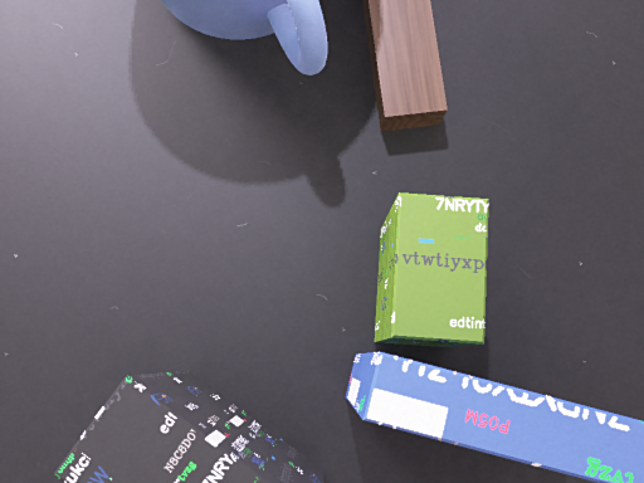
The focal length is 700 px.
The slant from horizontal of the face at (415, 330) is 1°.
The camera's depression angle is 81°.
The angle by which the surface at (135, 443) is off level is 0°.
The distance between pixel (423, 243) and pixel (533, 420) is 7 cm.
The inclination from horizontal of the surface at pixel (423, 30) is 0°.
